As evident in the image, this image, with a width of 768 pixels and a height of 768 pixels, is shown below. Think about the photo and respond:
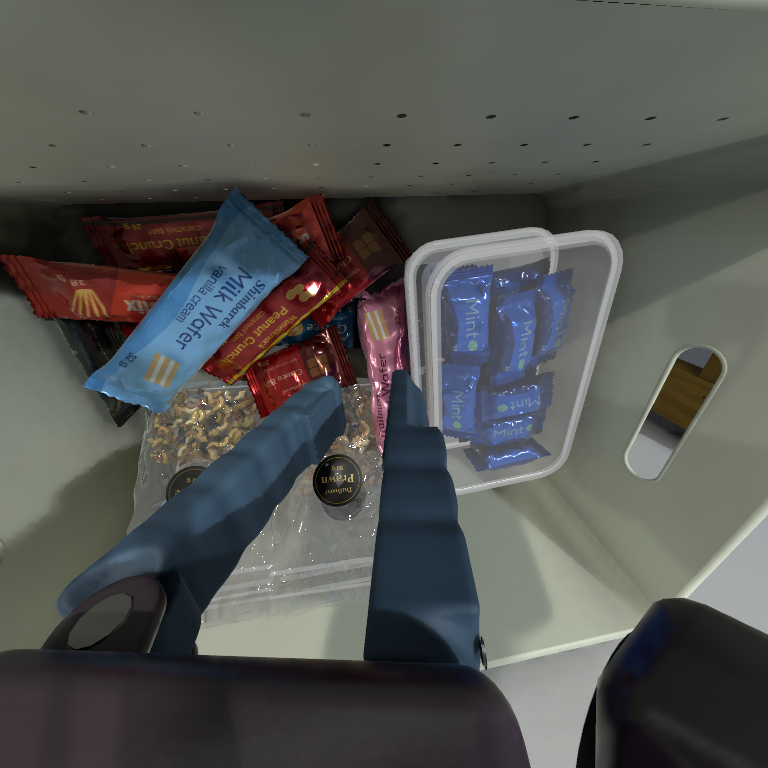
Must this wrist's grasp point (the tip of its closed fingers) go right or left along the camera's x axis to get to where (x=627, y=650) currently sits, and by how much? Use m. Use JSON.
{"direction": "right", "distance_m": 0.040}

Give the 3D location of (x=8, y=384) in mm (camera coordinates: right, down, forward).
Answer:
(-217, 0, 168)

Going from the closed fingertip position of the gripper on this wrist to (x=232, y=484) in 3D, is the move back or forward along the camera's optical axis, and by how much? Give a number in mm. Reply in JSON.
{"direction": "back", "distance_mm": 89}

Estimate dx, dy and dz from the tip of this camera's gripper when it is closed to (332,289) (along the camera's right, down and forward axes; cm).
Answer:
(-4.4, -7.6, 1.9)

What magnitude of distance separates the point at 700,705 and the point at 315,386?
0.162 m

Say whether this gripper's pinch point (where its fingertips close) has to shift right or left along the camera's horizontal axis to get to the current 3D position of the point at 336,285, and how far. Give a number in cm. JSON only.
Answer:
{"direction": "left", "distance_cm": 4.1}

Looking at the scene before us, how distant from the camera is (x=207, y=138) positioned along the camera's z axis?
0.095m

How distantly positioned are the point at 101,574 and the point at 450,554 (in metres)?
0.090

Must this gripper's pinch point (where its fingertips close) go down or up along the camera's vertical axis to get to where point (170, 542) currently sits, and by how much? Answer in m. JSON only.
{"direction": "down", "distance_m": 0.037}

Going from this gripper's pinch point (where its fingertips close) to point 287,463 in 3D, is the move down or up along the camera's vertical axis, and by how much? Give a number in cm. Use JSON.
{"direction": "down", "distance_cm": 3.0}

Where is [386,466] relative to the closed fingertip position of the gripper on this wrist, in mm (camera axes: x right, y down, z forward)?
(-6, 20, -96)

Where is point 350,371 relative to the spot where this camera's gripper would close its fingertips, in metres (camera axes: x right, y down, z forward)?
(-0.034, -0.018, 0.047)

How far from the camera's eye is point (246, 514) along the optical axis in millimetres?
111

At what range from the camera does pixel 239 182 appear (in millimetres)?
156

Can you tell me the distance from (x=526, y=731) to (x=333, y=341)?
295mm

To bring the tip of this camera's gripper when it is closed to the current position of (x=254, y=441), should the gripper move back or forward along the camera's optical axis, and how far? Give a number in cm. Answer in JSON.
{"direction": "back", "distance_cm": 6.9}

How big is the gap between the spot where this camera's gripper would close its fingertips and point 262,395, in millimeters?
125

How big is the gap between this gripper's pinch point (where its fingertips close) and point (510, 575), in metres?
0.177

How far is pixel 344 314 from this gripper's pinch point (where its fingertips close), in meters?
0.093

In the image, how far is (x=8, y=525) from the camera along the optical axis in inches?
6.45
